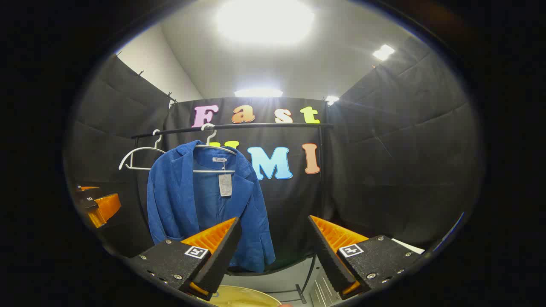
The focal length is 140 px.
the black rail located at (232,126) camera distance - 0.468 m
the spot at pixel (292,236) depth value - 1.023 m
depth reading for the spot at pixel (164,146) - 0.984 m
the spot at pixel (267,68) distance to camera - 2.091 m
